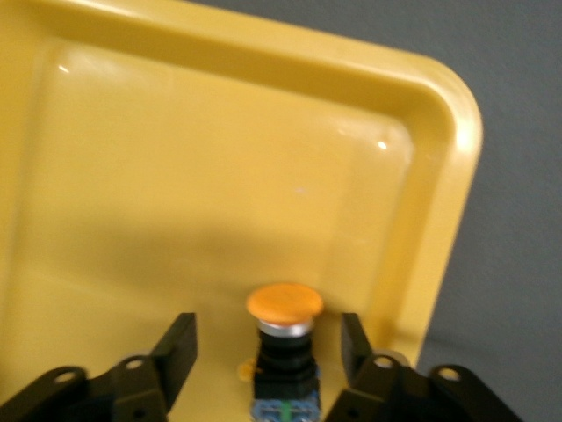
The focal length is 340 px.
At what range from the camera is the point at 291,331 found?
0.164 m

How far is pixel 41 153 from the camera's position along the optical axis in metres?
0.197

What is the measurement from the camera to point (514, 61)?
0.581 feet

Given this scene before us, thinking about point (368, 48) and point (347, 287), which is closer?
point (368, 48)

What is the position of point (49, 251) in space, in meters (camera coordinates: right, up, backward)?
(-0.141, -0.024, -0.202)

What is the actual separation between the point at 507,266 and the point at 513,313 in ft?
0.089

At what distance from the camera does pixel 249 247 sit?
19.5cm

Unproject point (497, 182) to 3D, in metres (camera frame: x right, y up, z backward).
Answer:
(0.116, 0.016, -0.183)

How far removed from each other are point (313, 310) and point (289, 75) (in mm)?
120

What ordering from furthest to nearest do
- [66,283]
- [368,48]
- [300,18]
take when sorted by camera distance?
[66,283], [300,18], [368,48]

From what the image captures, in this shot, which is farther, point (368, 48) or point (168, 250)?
point (168, 250)

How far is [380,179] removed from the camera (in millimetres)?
186

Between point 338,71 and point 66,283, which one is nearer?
point 338,71

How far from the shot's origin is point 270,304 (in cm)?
16.6

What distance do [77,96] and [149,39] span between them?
5.6 cm

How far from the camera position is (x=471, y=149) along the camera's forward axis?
156 millimetres

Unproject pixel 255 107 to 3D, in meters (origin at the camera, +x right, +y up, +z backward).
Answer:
(-0.015, 0.058, -0.188)

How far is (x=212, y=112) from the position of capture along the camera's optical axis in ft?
0.623

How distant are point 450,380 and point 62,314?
0.700 ft

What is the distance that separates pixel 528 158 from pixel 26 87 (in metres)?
0.281

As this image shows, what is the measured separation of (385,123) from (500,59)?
6.7 cm

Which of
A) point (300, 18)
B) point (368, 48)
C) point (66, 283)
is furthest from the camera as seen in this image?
point (66, 283)

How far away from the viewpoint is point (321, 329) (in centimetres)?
19.6
